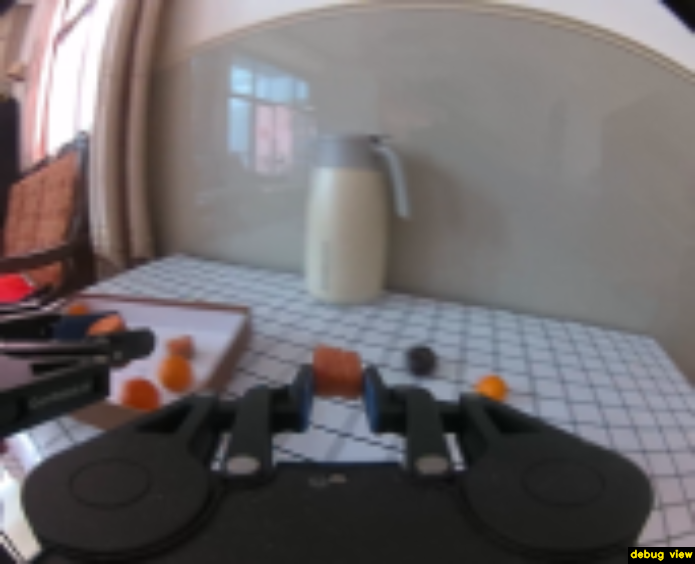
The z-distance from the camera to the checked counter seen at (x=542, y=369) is 35.5 centimetres.
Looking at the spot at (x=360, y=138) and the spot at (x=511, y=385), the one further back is the spot at (x=360, y=138).
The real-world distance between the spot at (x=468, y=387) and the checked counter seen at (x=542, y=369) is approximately 12.3 centimetres.
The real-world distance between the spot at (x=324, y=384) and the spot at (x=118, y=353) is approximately 11.7 centimetres.
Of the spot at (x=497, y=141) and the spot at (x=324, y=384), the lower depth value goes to the spot at (x=324, y=384).
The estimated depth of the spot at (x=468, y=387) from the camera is 33.2 centimetres.
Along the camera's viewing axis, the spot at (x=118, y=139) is 62.4 centimetres out.
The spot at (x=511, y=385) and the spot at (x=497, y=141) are 38.0 centimetres apart.
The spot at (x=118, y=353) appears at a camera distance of 14.7 centimetres.
